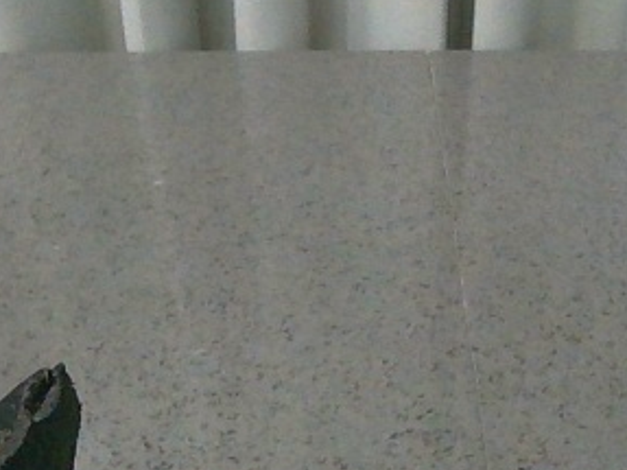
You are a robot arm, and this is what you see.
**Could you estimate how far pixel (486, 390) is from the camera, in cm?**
34.1 centimeters.

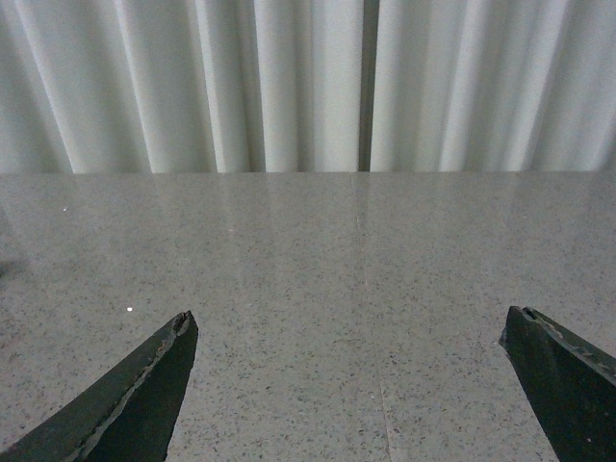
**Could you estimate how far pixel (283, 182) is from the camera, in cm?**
61.9 centimeters.

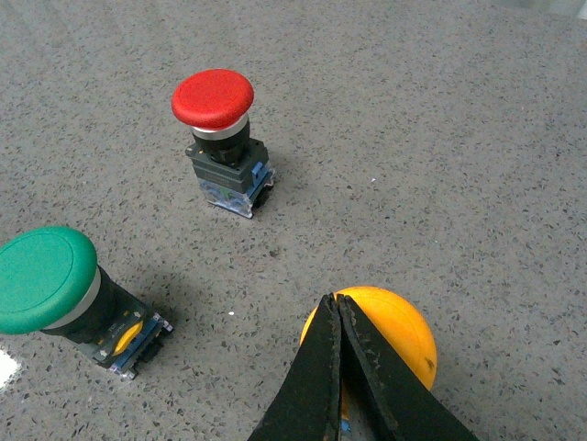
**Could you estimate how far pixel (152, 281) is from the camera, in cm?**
20.5 centimeters.

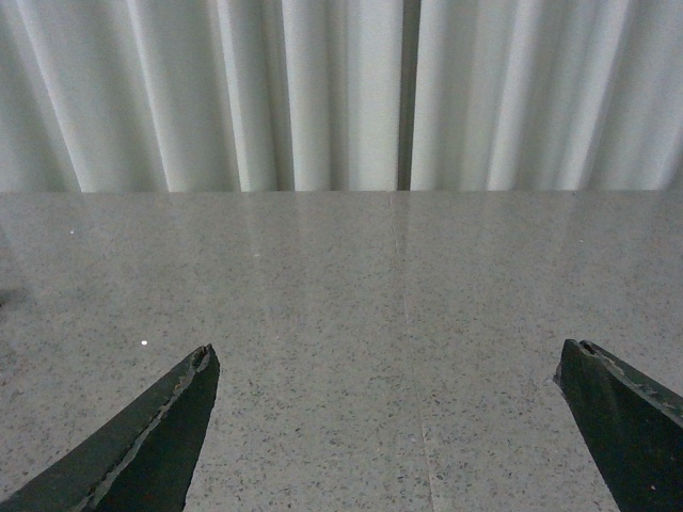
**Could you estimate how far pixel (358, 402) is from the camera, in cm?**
29.9 centimeters.

